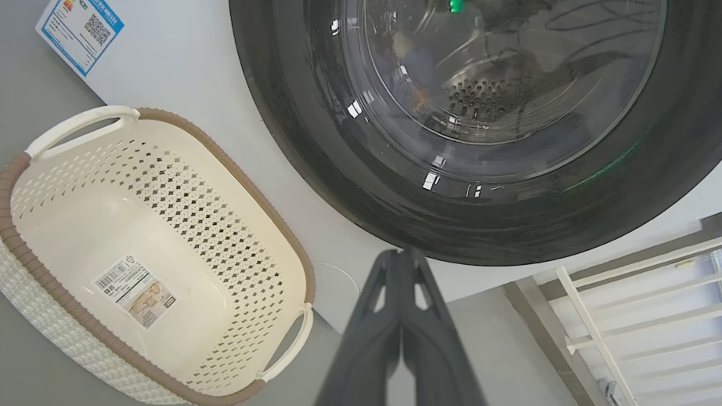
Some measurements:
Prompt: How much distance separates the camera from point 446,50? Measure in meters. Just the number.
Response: 0.367

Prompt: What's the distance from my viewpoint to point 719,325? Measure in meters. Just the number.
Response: 1.223

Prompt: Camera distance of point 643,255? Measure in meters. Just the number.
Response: 1.200

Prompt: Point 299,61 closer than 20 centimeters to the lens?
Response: No.

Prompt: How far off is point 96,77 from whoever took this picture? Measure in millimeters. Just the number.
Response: 480

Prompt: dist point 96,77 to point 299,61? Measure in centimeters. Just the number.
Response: 28.2

